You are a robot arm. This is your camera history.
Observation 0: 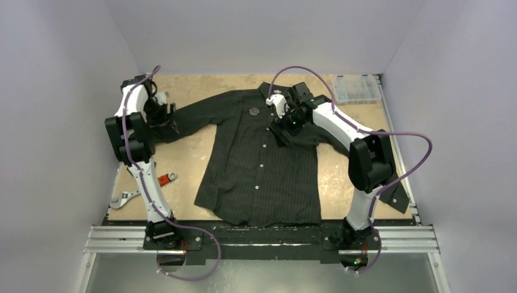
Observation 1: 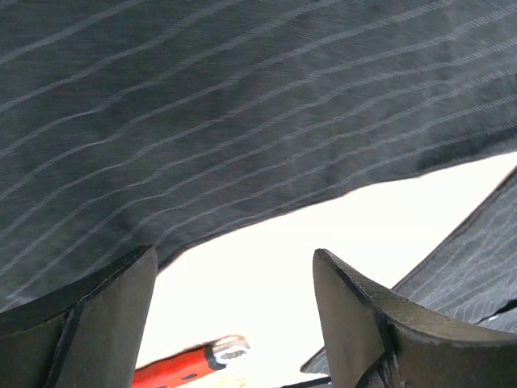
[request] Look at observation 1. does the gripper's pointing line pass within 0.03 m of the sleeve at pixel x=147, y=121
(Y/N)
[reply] N.
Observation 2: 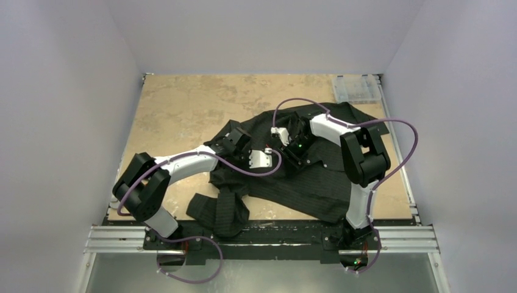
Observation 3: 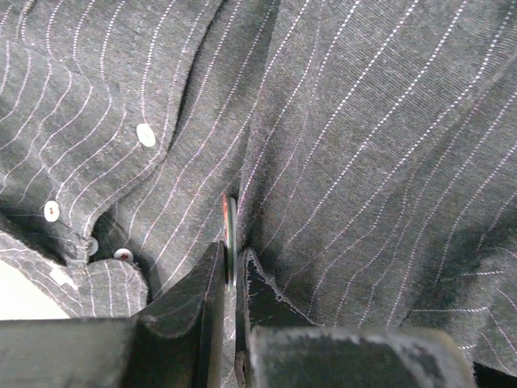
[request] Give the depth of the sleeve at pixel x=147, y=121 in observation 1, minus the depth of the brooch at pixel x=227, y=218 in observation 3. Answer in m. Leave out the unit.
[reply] -0.021
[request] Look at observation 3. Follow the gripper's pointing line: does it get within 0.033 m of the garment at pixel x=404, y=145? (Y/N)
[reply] N.
